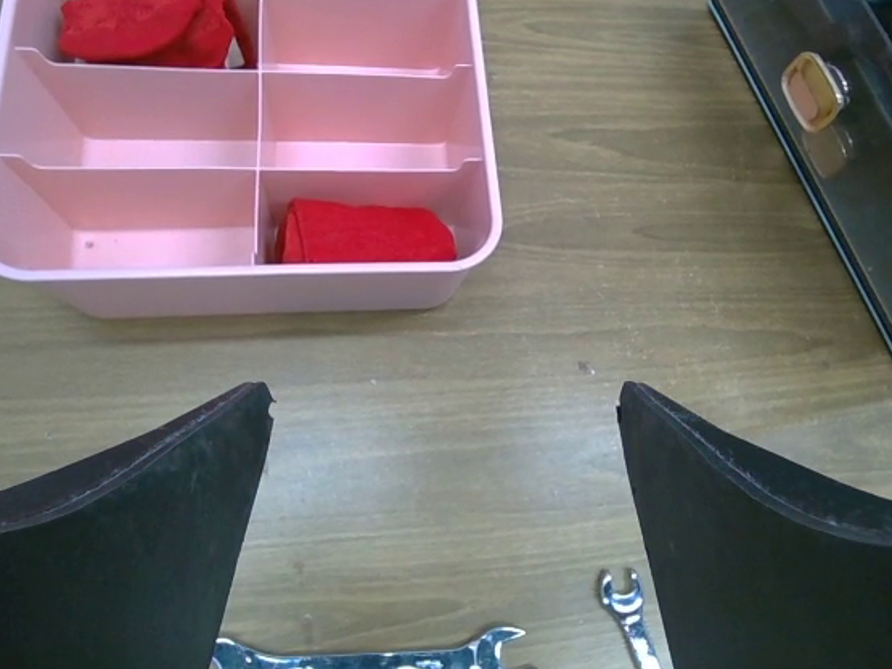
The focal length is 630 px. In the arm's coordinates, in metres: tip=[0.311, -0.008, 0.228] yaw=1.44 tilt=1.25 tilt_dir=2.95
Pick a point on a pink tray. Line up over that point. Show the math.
Pink tray: at (132, 190)
Spot straight below the gripper: (389, 492)
Error right in the picture ≈ -0.141 m
Error up in the picture ≈ 0.142 m
Picture right, in the arm's axes = (cos(yaw), sin(yaw)) = (cos(1.44), sin(1.44)) = (0.130, 0.991)
Picture up, in the arm's axes = (-sin(yaw), cos(yaw)) = (-0.991, 0.130)
Move = error right · picture right + error up · picture up = -0.141 · (0.130, 0.991) + 0.142 · (-0.991, 0.130) = (-0.159, -0.121) m
New position = tip + move = (0.311, -0.008) + (-0.159, -0.121) = (0.152, -0.129) m
Length of the move = √((-0.159)² + (-0.121)²) = 0.200 m
Lined up already (within 0.02 m)? 0.200 ≥ 0.02, so no
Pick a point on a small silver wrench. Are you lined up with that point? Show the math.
Small silver wrench: at (626, 607)
Spot straight below the gripper: (389, 492)
Error right in the picture ≈ 0.131 m
Error up in the picture ≈ -0.059 m
Picture right, in the arm's axes = (cos(yaw), sin(yaw)) = (cos(1.44), sin(1.44)) = (0.130, 0.991)
Picture up, in the arm's axes = (-sin(yaw), cos(yaw)) = (-0.991, 0.130)
Move = error right · picture right + error up · picture up = 0.131 · (0.130, 0.991) + (-0.059) · (-0.991, 0.130) = (0.075, 0.122) m
New position = tip + move = (0.311, -0.008) + (0.075, 0.122) = (0.386, 0.114) m
Length of the move = √(0.075² + 0.122²) = 0.143 m
Lined up (within 0.02 m)? 0.143 ≥ 0.02, so no
